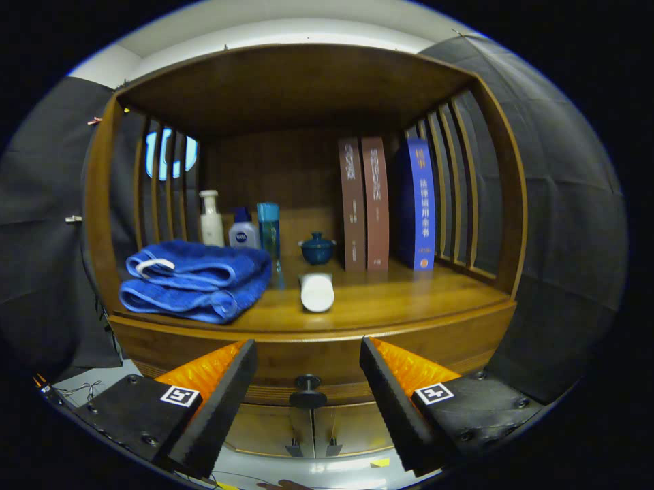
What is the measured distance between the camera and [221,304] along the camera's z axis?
0.646 feet

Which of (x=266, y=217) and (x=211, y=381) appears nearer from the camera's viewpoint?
(x=211, y=381)

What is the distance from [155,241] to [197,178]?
23.7cm

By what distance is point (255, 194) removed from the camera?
1.652 feet

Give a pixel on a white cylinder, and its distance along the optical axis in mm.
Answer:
(317, 291), 229 mm

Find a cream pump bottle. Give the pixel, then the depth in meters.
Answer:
(210,219), 0.381 meters

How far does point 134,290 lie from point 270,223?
0.859 ft

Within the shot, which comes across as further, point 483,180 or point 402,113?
point 483,180

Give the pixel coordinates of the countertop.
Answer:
(412, 299)

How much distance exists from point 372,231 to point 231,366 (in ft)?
1.071

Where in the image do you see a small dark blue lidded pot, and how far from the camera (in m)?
[317, 248], 0.417 m

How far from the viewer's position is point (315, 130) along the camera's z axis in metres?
0.482

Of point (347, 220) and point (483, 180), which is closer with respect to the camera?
point (347, 220)

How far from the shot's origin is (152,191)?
29.9 cm

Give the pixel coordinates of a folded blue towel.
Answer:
(197, 278)

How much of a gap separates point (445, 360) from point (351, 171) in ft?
1.103

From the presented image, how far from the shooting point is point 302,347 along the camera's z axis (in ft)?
0.561

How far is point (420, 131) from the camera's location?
1.335ft

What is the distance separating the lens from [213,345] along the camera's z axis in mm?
168

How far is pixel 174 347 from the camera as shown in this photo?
165mm

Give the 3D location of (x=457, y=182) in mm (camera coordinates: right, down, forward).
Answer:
(233, -128, 333)

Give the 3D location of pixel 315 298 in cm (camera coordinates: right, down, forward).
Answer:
(-1.2, 6.4, 22.7)

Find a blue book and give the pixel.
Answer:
(417,204)
